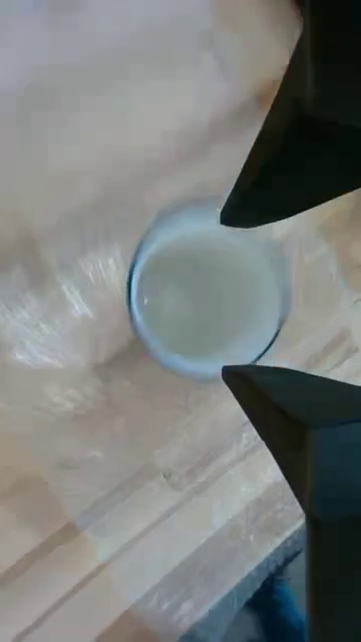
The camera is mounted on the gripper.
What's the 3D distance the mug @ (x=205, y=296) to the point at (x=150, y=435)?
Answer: 12.3 centimeters
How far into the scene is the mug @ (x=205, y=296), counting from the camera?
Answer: 27.7 centimeters
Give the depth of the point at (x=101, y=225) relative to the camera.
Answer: 25.8 centimeters
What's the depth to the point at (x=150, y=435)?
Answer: 26.6 centimeters
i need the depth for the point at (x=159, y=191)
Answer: 26.9 centimeters
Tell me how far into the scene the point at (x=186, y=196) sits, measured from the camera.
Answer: 27.4 centimeters
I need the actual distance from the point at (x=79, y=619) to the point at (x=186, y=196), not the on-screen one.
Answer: 34.8 centimeters
